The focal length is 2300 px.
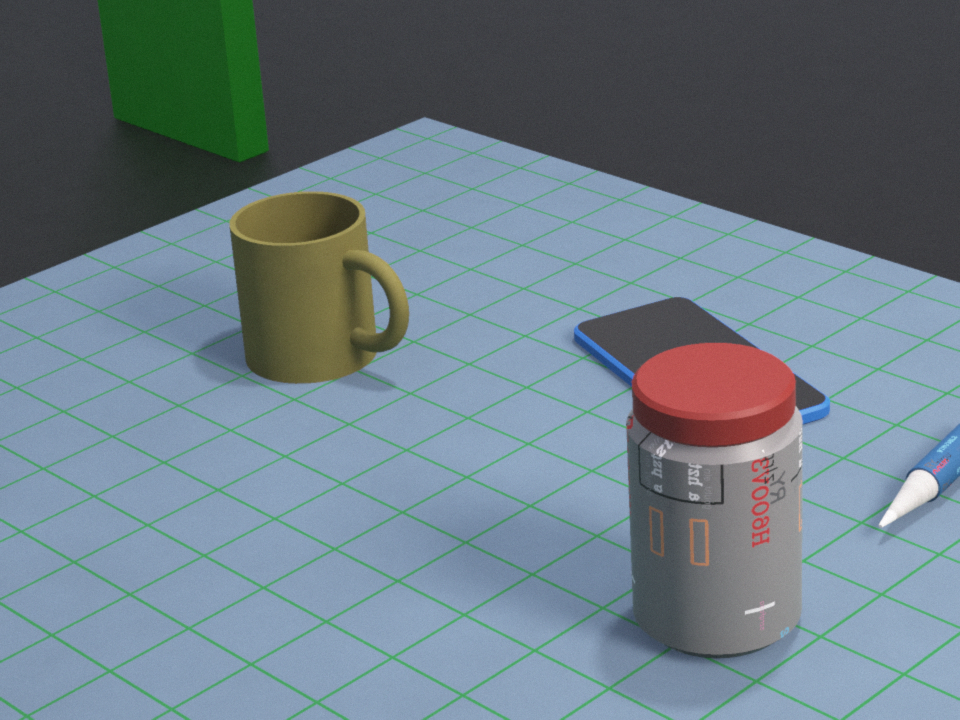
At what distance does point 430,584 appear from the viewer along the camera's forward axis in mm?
996

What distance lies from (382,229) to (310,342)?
196mm

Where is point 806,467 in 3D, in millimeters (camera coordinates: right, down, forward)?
(152, 50, 1067)

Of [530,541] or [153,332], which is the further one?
[153,332]

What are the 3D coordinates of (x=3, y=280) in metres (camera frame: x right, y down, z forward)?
(-0.739, -0.123, 3.558)

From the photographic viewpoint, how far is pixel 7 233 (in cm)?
372.5

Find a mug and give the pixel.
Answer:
(311, 288)

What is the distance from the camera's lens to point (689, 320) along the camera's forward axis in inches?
47.01

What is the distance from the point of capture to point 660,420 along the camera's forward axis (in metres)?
0.890

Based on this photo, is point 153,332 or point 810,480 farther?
point 153,332

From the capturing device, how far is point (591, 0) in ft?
15.149

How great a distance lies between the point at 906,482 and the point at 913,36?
340.9 cm

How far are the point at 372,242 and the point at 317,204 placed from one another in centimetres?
13.2

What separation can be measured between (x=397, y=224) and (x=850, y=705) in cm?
53.7

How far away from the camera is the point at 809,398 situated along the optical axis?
1.110m

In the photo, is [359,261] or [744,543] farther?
[359,261]

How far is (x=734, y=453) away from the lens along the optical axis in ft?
2.909

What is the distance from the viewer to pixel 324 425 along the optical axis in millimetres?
1133
